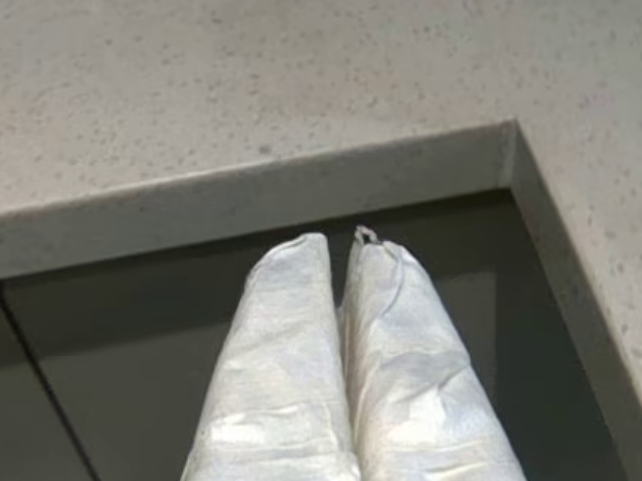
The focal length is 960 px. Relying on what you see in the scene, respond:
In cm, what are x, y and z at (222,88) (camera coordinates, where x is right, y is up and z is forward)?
(-4.1, 6.0, 39.1)

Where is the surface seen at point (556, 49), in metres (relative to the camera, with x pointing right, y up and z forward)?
(0.092, 0.075, 0.398)

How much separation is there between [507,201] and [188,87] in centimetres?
13.6

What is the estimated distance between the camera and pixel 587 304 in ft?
1.103

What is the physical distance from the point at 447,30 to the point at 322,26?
2.04 inches

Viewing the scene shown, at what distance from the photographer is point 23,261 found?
14.52 inches

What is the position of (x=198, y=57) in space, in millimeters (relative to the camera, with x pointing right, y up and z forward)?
(-52, 76, 405)

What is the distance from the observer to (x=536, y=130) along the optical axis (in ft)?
1.227

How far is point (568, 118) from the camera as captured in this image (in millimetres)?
376

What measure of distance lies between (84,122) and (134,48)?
0.047 metres

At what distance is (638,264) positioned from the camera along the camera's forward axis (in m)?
0.338

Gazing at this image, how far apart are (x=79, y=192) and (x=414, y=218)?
132 millimetres

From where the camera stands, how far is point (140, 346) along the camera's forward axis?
1.419 ft

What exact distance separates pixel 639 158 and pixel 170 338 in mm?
210

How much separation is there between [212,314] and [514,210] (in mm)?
136

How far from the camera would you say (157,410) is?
478 millimetres

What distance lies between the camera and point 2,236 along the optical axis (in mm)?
360

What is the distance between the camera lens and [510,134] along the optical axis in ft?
1.235
